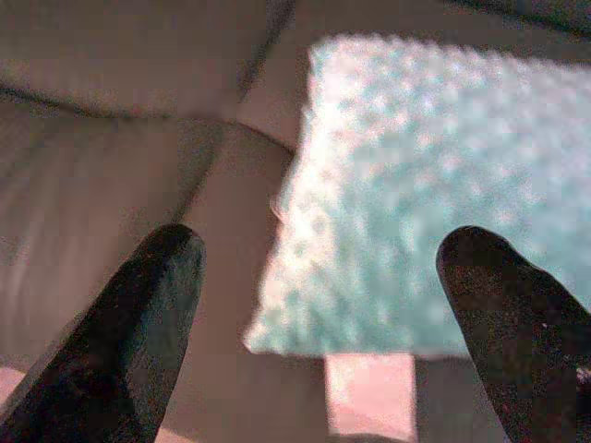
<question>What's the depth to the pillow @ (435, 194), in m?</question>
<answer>0.163 m</answer>
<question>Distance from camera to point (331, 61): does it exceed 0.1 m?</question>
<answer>yes</answer>
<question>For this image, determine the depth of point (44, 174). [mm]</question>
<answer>298 mm</answer>
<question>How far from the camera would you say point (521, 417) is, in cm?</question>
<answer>7.0 cm</answer>
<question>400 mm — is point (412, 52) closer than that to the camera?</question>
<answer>yes</answer>
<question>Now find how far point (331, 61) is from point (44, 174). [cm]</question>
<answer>24.3 cm</answer>
